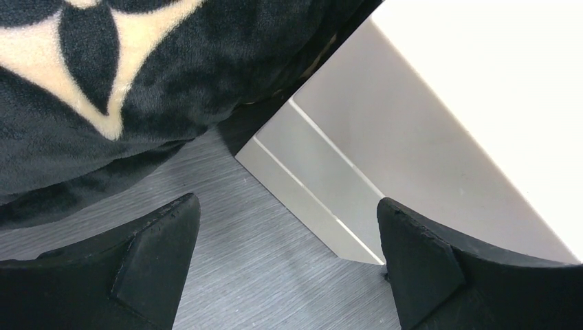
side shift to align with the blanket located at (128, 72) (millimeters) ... 86 left
